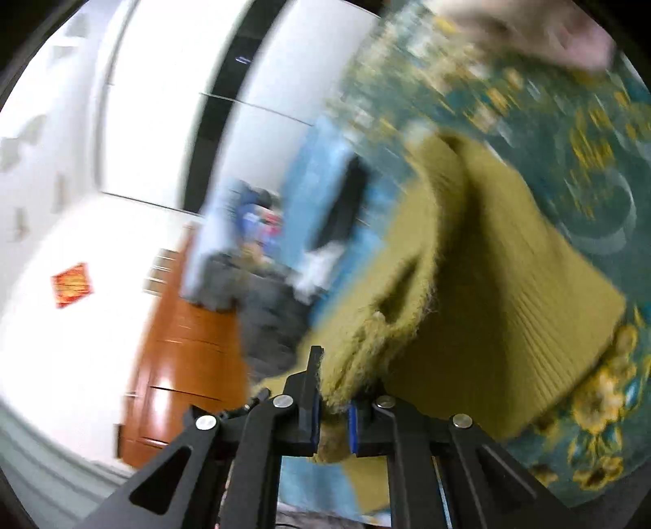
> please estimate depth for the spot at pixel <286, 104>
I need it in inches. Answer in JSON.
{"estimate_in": 56.1}
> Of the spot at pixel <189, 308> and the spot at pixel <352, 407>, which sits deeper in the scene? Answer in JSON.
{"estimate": "spot at pixel <189, 308>"}
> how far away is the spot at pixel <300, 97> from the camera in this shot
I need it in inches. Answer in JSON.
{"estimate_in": 55.2}
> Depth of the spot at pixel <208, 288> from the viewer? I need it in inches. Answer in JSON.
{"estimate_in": 46.5}
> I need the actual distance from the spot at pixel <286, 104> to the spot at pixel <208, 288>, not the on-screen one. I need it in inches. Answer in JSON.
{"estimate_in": 54.0}
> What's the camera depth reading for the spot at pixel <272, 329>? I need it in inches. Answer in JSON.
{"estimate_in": 21.3}
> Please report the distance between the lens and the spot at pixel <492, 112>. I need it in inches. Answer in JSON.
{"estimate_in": 7.6}
